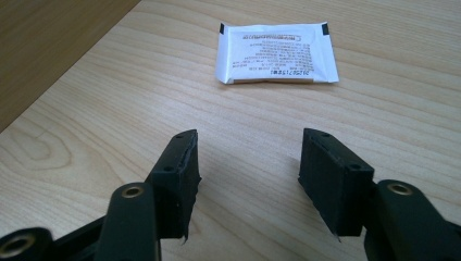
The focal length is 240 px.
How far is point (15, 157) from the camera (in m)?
0.125
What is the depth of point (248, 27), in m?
0.153
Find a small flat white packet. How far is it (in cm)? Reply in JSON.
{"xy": [276, 52], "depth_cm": 13.8}
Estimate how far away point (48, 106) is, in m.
0.140
